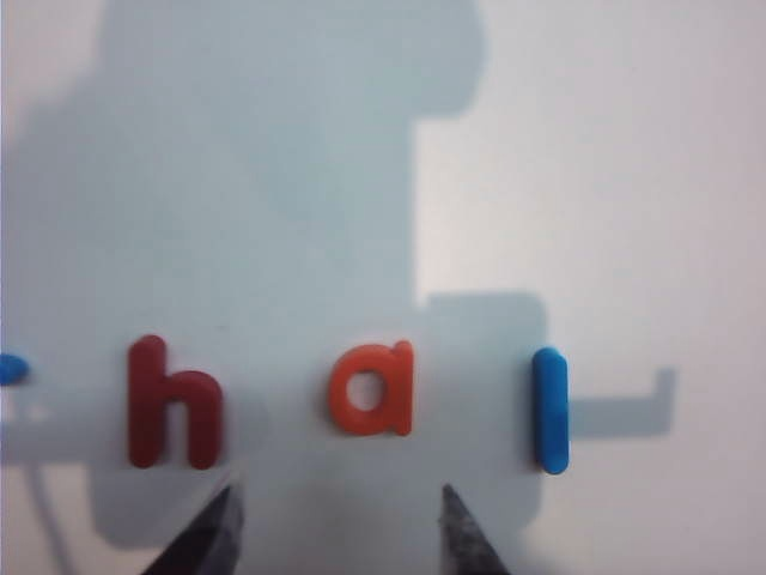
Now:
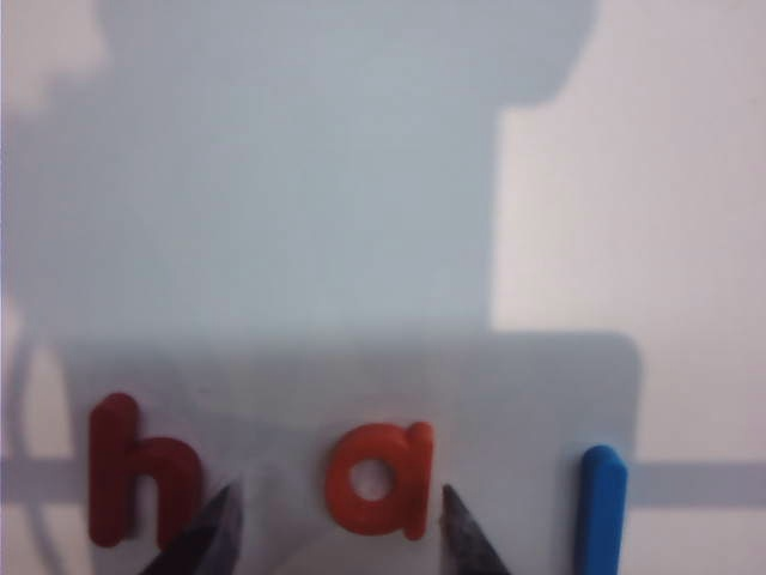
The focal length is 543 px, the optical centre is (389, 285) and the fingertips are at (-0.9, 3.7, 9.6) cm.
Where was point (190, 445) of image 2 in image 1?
[212, 375]
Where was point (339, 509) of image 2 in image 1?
[340, 416]
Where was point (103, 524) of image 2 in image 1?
[139, 449]
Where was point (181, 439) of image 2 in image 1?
[204, 371]
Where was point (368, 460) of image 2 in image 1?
[363, 372]
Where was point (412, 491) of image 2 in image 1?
[400, 395]
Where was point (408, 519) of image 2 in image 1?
[398, 420]
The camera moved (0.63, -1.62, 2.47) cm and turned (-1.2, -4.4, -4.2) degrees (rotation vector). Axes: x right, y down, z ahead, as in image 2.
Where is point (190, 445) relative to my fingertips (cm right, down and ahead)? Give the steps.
In image 1: (212, 375)
Lens distortion: small
Corrected for the turn = (212, 375) rotated by (1.2, 4.4, 4.2) degrees = (252, 350)
Shift in y = 350 − 445 = -95 px
Pixels from centre = 350 − 285 = 65 px
Depth = (focal length × move down − pixels from centre × move ahead) ÷ shift = (543 × (-1.62) − 65 × 2.47) ÷ (-95) = (-879.66 − 160.55) ÷ (-95) = -1040.21 ÷ (-95) = 10.9 cm
Right of the camera = (x − centre x) × depth ÷ focal length = (190 − 389) × 10.9 ÷ 543 = -4.0 cm
Down from the camera = (y − centre y) × depth ÷ focal length = (445 − 285) × 10.9 ÷ 543 = 3.2 cm
From the fingertips = (right, down, depth) − fingertips = (-4.0, 3.2, 10.9) − (-0.9, 3.7, 9.6) = (-3.1, -0.5, 1.3) cm
Between the fingers? maybe
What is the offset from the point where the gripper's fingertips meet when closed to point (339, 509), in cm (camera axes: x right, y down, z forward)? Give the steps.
In image 1: (340, 416)
Lens distortion: small
Corrected for the turn = (340, 416) rotated by (1.2, 4.4, 4.2) degrees = (373, 401)
Shift in y = 401 − 509 = -108 px
Pixels from centre = 401 − 285 = 116 px
Depth = (focal length × move down − pixels from centre × move ahead) ÷ shift = (543 × (-1.62) − 116 × 2.47) ÷ (-108) = (-879.66 − 286.52) ÷ (-108) = -1166.18 ÷ (-108) = 10.8 cm
Right of the camera = (x − centre x) × depth ÷ focal length = (339 − 389) × 10.8 ÷ 543 = -1.0 cm
Down from the camera = (y − centre y) × depth ÷ focal length = (509 − 285) × 10.8 ÷ 543 = 4.5 cm
From the fingertips = (right, down, depth) − fingertips = (-1.0, 4.5, 10.8) − (-0.9, 3.7, 9.6) = (-0.1, 0.8, 1.2) cm
Between the fingers? maybe
